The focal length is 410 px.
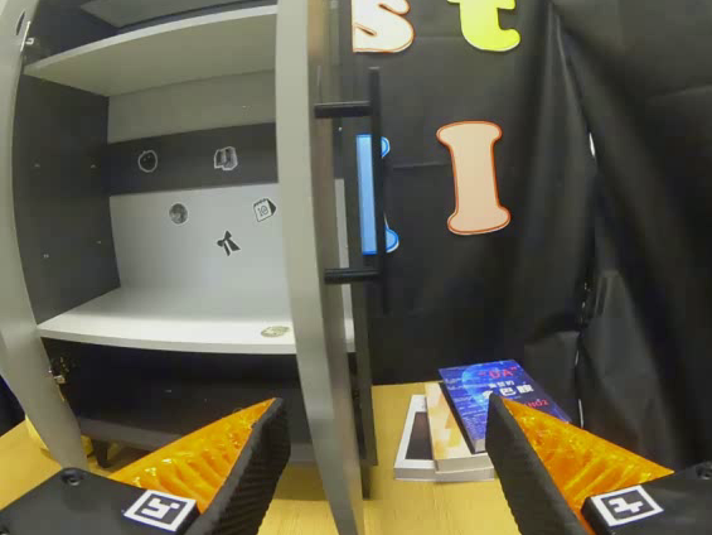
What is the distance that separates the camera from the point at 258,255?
694mm

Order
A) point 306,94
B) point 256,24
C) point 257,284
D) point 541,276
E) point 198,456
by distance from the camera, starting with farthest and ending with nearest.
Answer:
point 541,276
point 257,284
point 256,24
point 306,94
point 198,456

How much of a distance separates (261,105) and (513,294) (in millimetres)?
794

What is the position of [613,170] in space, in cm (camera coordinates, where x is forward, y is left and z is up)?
(78.9, -60.4, 24.9)

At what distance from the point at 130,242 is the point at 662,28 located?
3.695 feet

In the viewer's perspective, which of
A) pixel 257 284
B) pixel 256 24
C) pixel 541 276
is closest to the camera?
pixel 256 24

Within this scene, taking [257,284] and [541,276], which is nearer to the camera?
[257,284]

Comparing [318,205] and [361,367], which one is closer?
[318,205]

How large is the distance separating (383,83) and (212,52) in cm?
52.4

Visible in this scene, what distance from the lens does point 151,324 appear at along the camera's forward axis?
490 millimetres

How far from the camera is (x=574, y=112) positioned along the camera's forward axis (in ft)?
2.835

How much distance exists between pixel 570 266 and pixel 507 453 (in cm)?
96.5

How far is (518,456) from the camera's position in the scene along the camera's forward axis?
0.348 feet

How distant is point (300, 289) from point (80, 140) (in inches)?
25.35

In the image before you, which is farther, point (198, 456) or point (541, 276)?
point (541, 276)

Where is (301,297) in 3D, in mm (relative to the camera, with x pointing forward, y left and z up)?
(177, 24, -15)

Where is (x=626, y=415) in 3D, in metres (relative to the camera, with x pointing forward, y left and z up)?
(0.765, -0.645, -0.429)

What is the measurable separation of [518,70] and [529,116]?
151 millimetres

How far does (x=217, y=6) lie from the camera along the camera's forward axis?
56.4cm

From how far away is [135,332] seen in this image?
462mm

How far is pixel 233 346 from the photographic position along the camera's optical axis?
43.8 cm

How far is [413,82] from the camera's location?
34.93 inches

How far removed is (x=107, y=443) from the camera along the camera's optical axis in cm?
54.3
